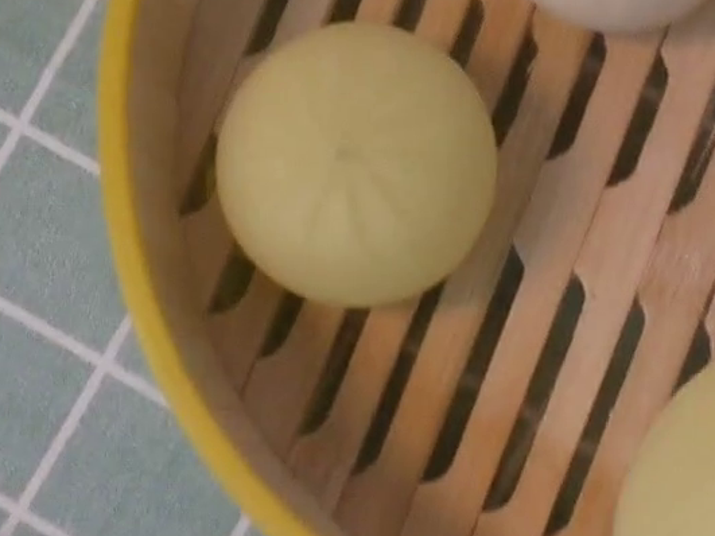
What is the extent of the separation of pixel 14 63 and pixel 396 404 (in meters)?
0.13

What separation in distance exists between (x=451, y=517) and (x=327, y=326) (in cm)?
4.9

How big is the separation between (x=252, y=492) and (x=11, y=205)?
11.9cm

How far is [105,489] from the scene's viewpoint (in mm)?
290

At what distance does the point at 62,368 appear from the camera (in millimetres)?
297

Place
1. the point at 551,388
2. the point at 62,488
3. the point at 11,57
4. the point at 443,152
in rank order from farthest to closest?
the point at 11,57, the point at 62,488, the point at 551,388, the point at 443,152

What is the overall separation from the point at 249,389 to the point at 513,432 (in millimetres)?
57

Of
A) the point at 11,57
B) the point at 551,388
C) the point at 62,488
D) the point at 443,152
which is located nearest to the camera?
the point at 443,152

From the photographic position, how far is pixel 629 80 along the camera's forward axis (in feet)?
0.86

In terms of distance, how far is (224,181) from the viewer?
9.61 inches

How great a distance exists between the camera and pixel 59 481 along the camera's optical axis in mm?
292

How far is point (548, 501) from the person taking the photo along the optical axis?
0.25 m

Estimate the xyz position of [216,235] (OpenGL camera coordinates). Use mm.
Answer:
(-31, 7, -269)

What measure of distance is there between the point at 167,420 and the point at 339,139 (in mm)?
94

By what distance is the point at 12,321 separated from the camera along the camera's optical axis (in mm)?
301

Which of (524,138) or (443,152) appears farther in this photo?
(524,138)

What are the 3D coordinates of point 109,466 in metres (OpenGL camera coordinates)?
(-0.059, -0.047, -0.291)

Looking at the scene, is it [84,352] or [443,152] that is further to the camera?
[84,352]

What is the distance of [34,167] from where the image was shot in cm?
30.7

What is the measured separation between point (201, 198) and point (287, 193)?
0.141 feet

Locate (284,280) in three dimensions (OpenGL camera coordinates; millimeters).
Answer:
(-14, -3, -243)

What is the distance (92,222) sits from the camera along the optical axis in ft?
0.99

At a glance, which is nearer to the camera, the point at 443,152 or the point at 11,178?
the point at 443,152
